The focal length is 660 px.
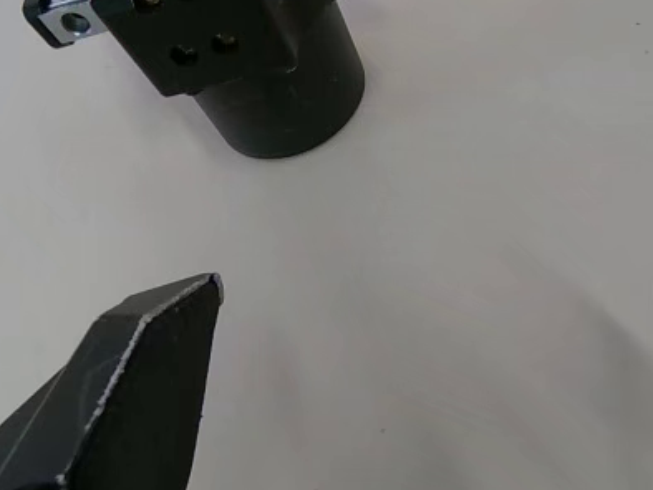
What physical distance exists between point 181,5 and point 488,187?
84 mm

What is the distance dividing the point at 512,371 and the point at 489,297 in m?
0.019

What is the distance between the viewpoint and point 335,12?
17.8cm

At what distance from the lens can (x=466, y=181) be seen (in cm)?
16.8

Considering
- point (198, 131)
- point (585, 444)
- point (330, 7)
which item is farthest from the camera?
point (198, 131)

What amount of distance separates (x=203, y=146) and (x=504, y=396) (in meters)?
0.127

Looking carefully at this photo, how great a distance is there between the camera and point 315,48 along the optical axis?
172 millimetres

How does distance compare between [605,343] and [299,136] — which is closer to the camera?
[605,343]

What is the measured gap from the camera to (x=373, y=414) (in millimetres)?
141

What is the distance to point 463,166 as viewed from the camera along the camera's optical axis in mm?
171

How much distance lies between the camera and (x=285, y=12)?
0.503 feet

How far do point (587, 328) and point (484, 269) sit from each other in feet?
0.092

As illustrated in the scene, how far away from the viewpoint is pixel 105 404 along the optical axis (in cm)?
6.5

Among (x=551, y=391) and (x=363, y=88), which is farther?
(x=363, y=88)

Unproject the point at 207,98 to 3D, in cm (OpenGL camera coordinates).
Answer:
(-3.2, 4.0, -17.9)

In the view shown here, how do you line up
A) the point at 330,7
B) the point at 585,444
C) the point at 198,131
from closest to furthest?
the point at 585,444 → the point at 330,7 → the point at 198,131

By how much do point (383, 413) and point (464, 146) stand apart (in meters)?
0.076

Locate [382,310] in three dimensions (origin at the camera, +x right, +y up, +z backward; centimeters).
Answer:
(1.3, -1.6, -15.4)

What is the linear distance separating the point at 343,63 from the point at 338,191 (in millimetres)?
36

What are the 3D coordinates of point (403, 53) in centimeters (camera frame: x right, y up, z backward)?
(2.4, 6.0, -20.3)

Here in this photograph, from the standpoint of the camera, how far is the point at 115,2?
14.5 cm

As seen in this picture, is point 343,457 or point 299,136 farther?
point 299,136

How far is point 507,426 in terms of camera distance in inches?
5.11
